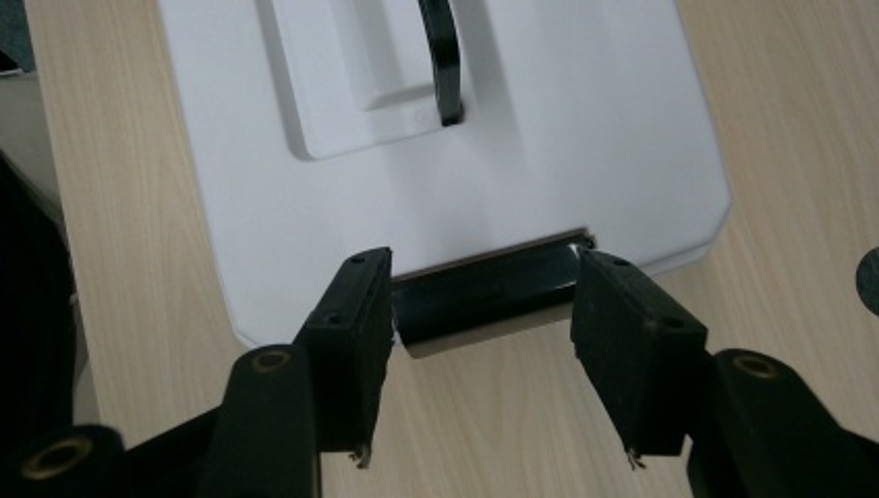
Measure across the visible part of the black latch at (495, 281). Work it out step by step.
True size ≈ 2.2 cm
Edges: (488, 254), (505, 318)
Size in pixels = √((505 − 488)² + (318 − 254)²) = 66 px
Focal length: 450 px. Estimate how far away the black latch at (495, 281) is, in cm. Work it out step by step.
Distance = focal length × true size / size in pixels = 450 × 2.2 / 66 = 15.0 cm
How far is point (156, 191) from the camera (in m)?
0.29
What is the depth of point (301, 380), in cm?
6.4
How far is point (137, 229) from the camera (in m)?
0.29
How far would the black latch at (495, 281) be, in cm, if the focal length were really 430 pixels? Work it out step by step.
Distance = focal length × true size / size in pixels = 430 × 2.2 / 66 = 14.3 cm
